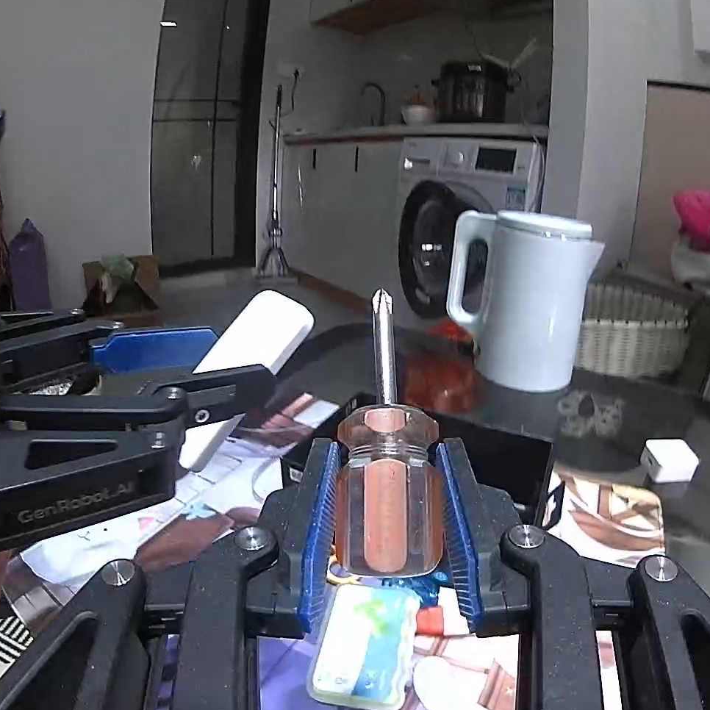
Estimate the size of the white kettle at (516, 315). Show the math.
Real size ~ 22.9 cm
Edges: (504, 385), (534, 214)
Size in the image = sqrt((534 - 504)**2 + (385 - 214)**2) = 174 px
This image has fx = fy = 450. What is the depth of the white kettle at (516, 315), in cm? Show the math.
Depth = focal length * real size / size in the image = 450 * 22.9 / 174 = 59.2 cm
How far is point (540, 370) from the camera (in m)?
0.578
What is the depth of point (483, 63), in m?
1.418
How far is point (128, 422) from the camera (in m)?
0.112
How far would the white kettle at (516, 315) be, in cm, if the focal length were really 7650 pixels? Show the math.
Depth = focal length * real size / size in the image = 7650 * 22.9 / 174 = 1006.8 cm
